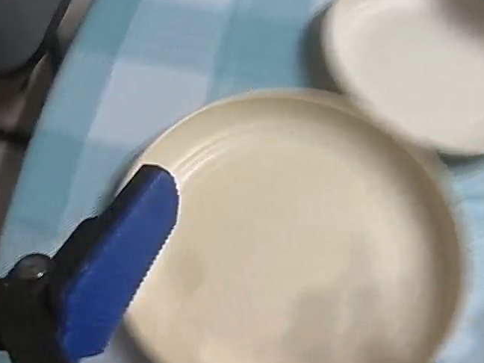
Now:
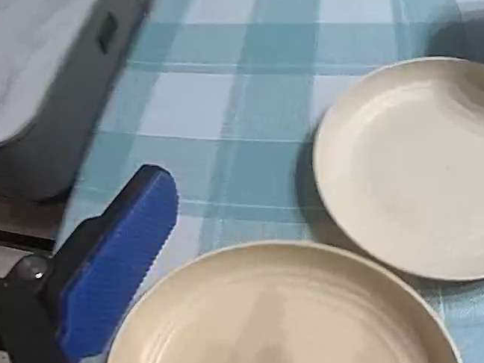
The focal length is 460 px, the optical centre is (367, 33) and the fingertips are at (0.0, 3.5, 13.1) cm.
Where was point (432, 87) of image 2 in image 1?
out of view
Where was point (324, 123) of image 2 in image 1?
[328, 11]
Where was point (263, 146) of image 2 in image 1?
[268, 23]
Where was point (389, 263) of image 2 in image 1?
[385, 133]
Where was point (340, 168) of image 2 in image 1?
[343, 47]
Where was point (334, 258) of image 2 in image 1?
[348, 112]
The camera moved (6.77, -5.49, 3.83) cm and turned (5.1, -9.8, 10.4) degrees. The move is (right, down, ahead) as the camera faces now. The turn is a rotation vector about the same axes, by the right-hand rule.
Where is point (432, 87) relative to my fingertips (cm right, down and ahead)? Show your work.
Match in image 1: out of view, so can't triangulate
Depth ≈ 38.6 cm
Right of the camera = (x − centre x) × depth / focal length = (432 − 367) × 38.6 / 460 = 5.5 cm
Down from the camera = (y − centre y) × depth / focal length = (87 − 33) × 38.6 / 460 = 4.5 cm
Offset = (right, down, depth) − fingertips = (5.5, 4.5, 38.6) − (0.0, 3.5, 13.1) = (5.5, 1.0, 25.5) cm
If I closed now, would that point be between the fingertips? no
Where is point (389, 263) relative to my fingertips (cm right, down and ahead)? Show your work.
Match in image 1: (385, 133)
Lens distortion: noticeable, but triangulation still works here
With the camera's turn undone = (385, 133) rotated by (-5.1, 9.8, -10.4) degrees = (489, 167)
Disparity in x = 489 − 389 = 100 px
Pixels from centre = 489 − 367 = 122 px
Depth = (focal length × move right − pixels from centre × move ahead) / disparity = (460 × 6.77 − 122 × 3.83) / 100 = (3114.2 − 467.26) / 100 = 2646.94 / 100 = 26.5 cm
Right of the camera ≈ 1.4 cm
Down from the camera ≈ 14.6 cm
Offset = (right, down, depth) − fingertips = (1.4, 14.6, 26.5) − (0.0, 3.5, 13.1) = (1.4, 11.1, 13.4) cm
If I closed now, would that point be between the fingertips? no
